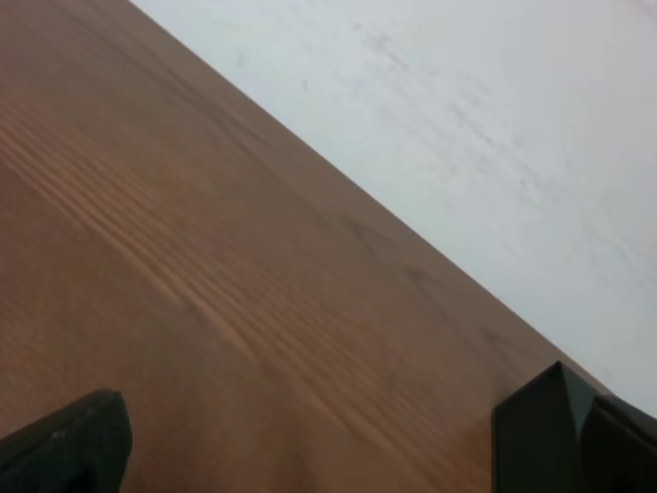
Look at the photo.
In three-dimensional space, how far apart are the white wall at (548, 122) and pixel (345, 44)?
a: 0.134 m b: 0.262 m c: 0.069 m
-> b: 0.262 m
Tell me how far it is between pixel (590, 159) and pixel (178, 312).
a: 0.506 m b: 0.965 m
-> a: 0.506 m
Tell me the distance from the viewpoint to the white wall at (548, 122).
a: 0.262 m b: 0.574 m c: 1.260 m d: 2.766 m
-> b: 0.574 m
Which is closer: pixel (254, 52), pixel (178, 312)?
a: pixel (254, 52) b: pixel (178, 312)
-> b: pixel (178, 312)
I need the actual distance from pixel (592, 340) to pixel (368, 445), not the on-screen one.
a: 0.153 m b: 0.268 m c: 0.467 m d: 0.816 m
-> c: 0.467 m
